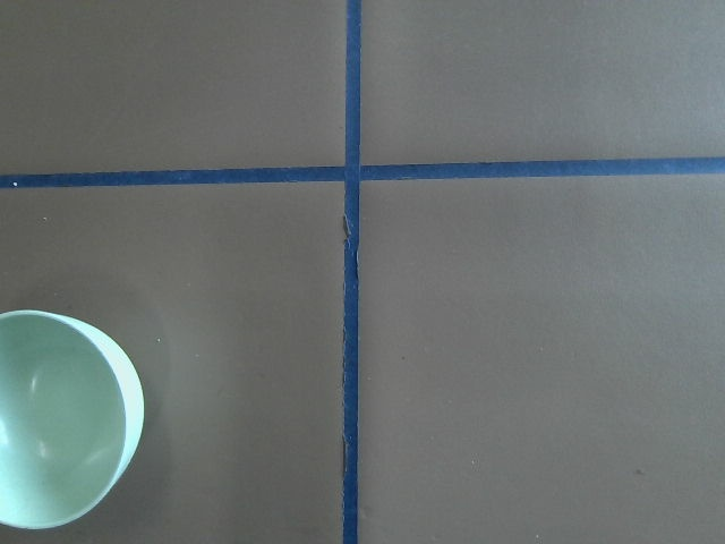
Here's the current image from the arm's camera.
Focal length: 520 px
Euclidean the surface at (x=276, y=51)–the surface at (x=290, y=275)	15.6 cm
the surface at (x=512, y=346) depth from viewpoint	34.4 cm
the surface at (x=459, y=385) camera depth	34.8 cm
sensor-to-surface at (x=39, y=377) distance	37.3 cm
